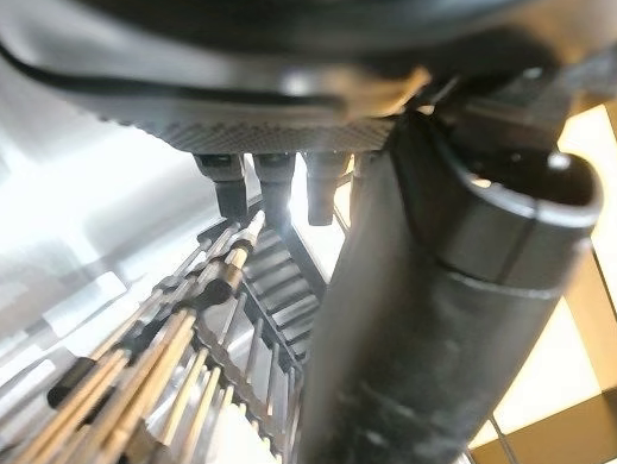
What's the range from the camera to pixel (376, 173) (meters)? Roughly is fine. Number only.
0.06
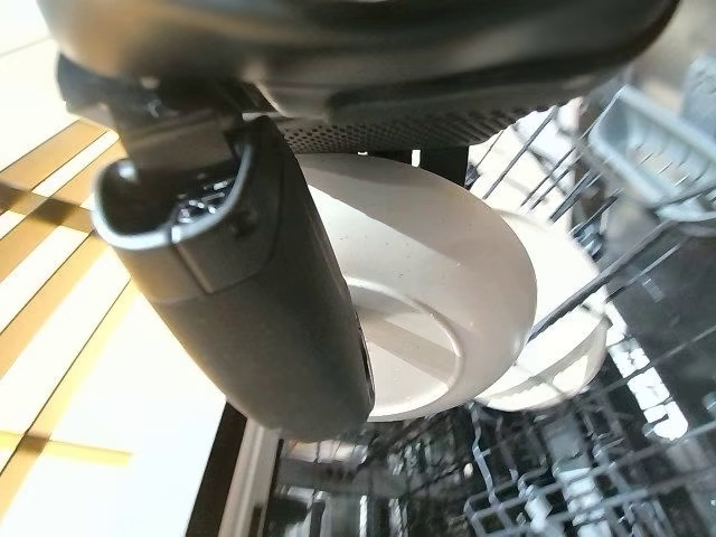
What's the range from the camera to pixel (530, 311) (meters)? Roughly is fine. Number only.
0.15
